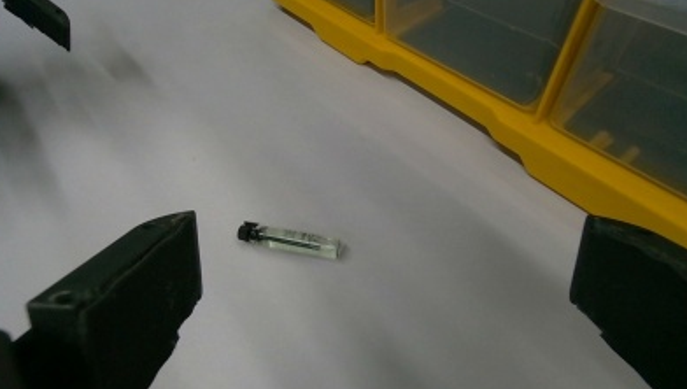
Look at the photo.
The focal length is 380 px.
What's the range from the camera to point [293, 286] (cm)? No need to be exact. Approx. 18 centimeters
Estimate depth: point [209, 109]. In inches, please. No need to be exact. Approx. 10 inches
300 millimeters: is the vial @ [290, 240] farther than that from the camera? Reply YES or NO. NO
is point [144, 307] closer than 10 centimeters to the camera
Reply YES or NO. YES
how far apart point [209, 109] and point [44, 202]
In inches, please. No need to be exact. Approx. 4 inches
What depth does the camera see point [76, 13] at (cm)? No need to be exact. Approx. 37 centimeters
